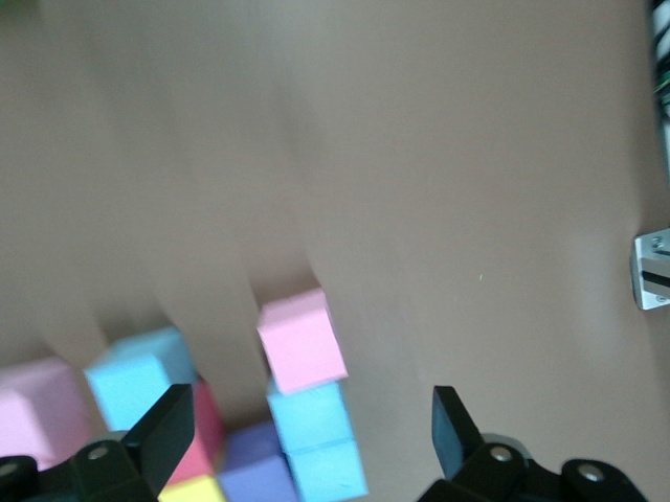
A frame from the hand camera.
camera depth of the blue foam cube at (140, 366): 33.2 cm
the pink block at (296, 332) breadth: 5.7 cm
the light blue cube at (310, 417) depth: 35.4 cm
